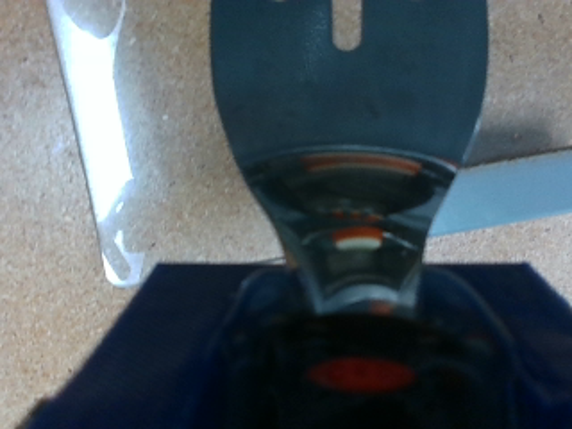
1. More than 0.3 m between the camera and the surface at (42,49)?
A) No
B) Yes
A
2. How far is the surface at (16,395) from where the picture was taken?
A) 0.409 m
B) 0.257 m
B
3. Tell me which of the surface at (547,49) and the surface at (504,179) sits nearer to the lens.
A) the surface at (547,49)
B) the surface at (504,179)
B
4. In three-dimensional space, how far apart are the surface at (16,395) and the surface at (504,179)?
A) 0.235 m
B) 0.420 m
A
5. What's the camera's distance to the surface at (127,61)?
A) 0.516 m
B) 0.236 m
C) 0.108 m
B
6. How far apart are the surface at (42,49) and the surface at (547,49) in real space, point to point?
A) 0.727 m
B) 0.222 m
C) 0.402 m
B
7. Calculate the distance from the surface at (529,56) to the surface at (127,61).
A) 0.280 m
B) 0.179 m
C) 0.114 m
D) 0.073 m
B
8. Looking at this photo, what's the depth of the surface at (11,177)?
A) 0.241 m
B) 0.405 m
C) 0.144 m
A
